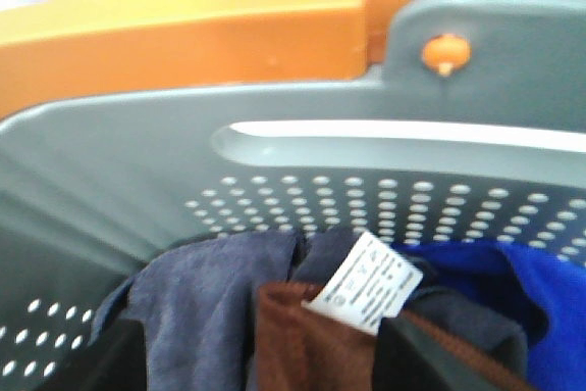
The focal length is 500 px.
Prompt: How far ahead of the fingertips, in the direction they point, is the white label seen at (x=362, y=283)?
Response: Moving straight along its axis, the tool tip reaches the level of the white label seen at (x=362, y=283) after 1.9 inches.

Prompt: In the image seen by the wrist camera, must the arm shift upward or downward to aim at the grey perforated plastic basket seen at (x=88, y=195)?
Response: For pointing at the grey perforated plastic basket seen at (x=88, y=195), the required shift in the wrist image is up.

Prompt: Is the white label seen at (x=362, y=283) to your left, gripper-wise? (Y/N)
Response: N

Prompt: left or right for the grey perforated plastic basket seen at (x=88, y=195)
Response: The lateral correction needed for the grey perforated plastic basket seen at (x=88, y=195) is to the left.

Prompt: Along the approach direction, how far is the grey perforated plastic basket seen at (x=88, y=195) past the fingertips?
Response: The approach-axis offset between the TCP and the grey perforated plastic basket seen at (x=88, y=195) is 2.2 inches.

